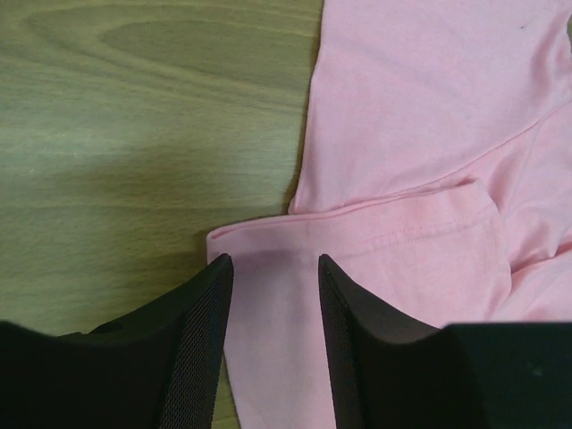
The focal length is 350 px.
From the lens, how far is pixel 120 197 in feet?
0.46

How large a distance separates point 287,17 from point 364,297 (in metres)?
0.13

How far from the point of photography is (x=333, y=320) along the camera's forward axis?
0.11 metres

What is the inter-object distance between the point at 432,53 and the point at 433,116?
0.03 metres

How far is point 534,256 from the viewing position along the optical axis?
9.43 inches

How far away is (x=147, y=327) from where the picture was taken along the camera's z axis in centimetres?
7.4

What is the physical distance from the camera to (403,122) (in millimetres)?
185

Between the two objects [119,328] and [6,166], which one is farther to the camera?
[6,166]

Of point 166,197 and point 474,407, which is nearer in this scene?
point 474,407

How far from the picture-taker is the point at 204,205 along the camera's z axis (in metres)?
0.15

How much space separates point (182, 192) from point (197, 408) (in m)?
0.09

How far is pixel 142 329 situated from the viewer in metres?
0.07

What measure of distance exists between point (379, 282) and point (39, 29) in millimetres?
186

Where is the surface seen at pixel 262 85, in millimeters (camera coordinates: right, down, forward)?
(-12, -61, 157)

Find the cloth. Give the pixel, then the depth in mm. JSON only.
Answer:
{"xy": [357, 241], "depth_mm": 182}

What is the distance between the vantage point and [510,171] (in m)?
0.21

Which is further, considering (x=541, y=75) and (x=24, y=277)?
(x=541, y=75)

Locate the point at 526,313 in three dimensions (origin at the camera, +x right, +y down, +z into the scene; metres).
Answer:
(0.168, 0.066, 0.243)
